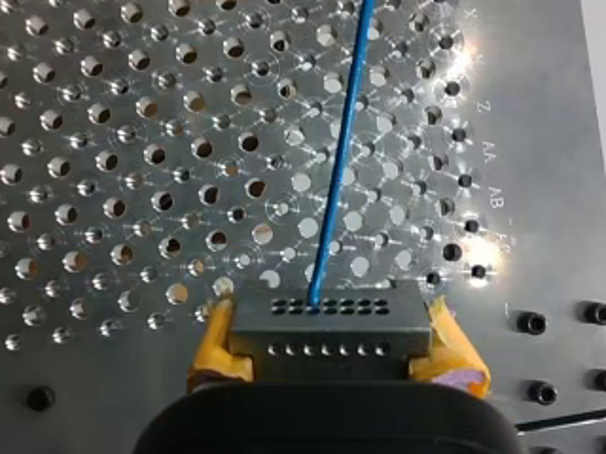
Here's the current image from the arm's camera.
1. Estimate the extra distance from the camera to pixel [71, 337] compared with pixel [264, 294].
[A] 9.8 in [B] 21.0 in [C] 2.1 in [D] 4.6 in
D
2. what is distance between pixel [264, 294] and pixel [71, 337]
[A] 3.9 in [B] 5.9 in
B
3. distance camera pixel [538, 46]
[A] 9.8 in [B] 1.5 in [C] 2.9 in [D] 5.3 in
A
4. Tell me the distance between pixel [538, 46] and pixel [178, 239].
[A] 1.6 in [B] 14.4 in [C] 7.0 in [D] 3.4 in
C
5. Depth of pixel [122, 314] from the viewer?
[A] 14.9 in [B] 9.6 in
B
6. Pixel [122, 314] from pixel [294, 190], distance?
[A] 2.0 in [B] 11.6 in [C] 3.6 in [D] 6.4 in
C
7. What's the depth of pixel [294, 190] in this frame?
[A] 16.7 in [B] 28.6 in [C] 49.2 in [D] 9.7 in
D
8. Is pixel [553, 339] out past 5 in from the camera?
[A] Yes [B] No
A
